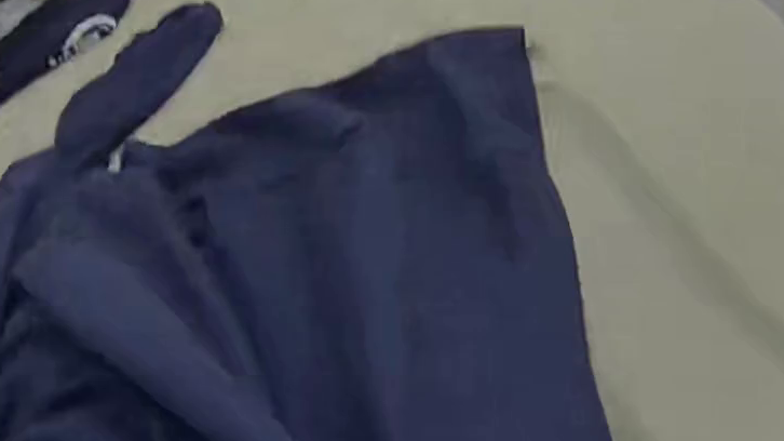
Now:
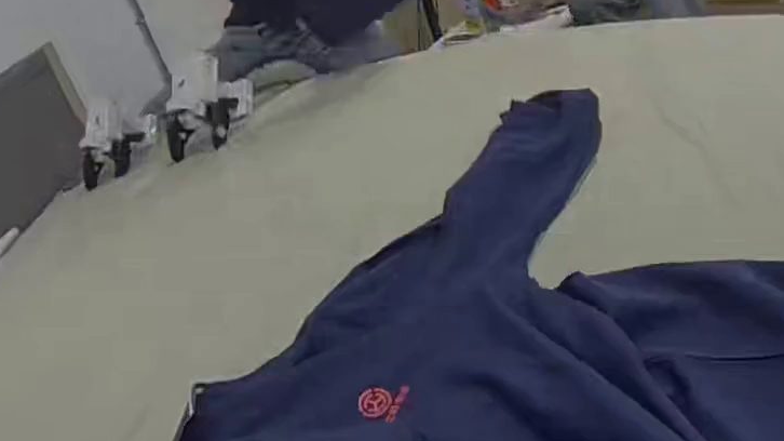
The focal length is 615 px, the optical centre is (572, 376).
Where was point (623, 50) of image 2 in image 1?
out of view
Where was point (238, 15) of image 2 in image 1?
out of view
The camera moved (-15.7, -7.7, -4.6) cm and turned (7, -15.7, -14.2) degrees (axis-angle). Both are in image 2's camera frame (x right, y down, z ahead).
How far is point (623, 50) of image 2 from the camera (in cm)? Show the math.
Same point in image 1: out of view, so can't triangulate
Depth by eye ~ 88.7 cm
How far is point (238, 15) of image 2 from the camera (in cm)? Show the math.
Same point in image 1: out of view, so can't triangulate
Depth by eye ~ 128.8 cm
